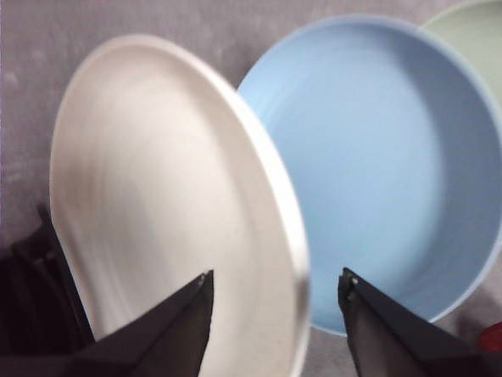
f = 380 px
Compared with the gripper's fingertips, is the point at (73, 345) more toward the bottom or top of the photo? bottom
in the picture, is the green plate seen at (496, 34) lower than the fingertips no
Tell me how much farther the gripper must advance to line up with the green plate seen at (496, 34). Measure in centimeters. 23.4 cm
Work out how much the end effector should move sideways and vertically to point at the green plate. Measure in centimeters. 18.1 cm right, then 9.2 cm up
